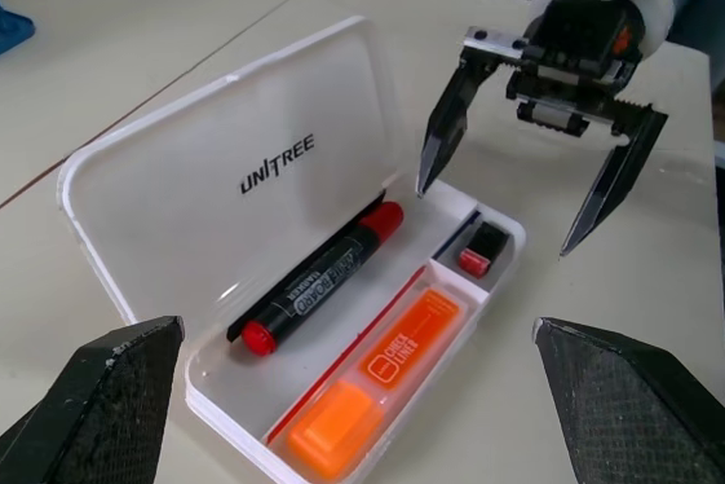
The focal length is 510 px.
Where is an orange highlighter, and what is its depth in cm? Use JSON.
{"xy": [332, 434], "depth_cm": 20.4}
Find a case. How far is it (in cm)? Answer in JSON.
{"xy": [198, 205], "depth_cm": 21.1}
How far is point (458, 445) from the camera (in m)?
0.22
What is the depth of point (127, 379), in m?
0.07
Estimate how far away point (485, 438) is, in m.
0.23
